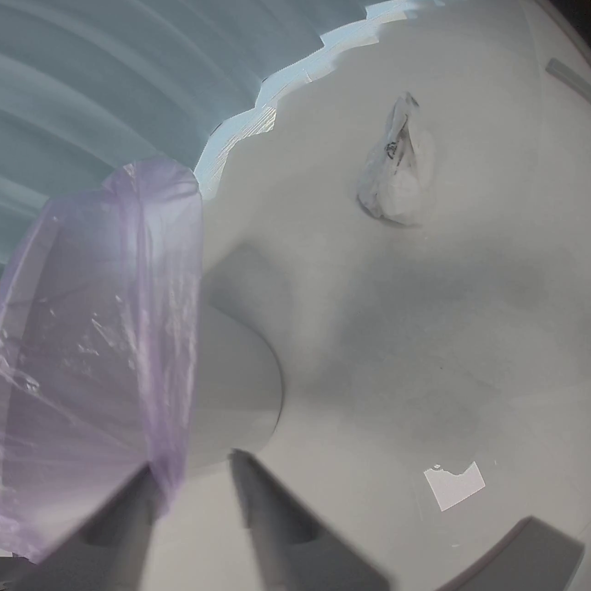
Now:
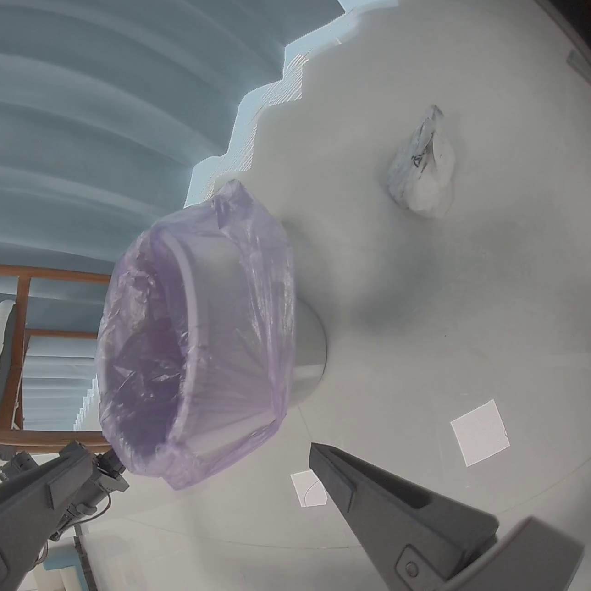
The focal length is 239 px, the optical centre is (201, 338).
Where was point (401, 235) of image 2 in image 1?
[376, 246]
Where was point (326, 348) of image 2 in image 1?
[282, 390]
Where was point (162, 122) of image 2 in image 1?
[129, 139]
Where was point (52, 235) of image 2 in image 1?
[5, 246]
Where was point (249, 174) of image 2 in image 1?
[214, 201]
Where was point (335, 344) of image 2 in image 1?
[294, 385]
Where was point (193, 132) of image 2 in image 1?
[159, 152]
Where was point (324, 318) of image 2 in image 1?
[281, 352]
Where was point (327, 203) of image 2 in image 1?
[289, 221]
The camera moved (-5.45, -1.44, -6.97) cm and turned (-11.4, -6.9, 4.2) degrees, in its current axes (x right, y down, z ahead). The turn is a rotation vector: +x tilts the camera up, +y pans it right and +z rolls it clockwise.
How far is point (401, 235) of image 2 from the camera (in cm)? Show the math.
Same point in image 1: (376, 246)
Lens distortion: too large to triangulate
Estimated depth ~ 21.9 cm
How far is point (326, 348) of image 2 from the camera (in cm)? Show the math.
Same point in image 1: (282, 390)
Lens distortion: too large to triangulate
Estimated depth ~ 31.1 cm
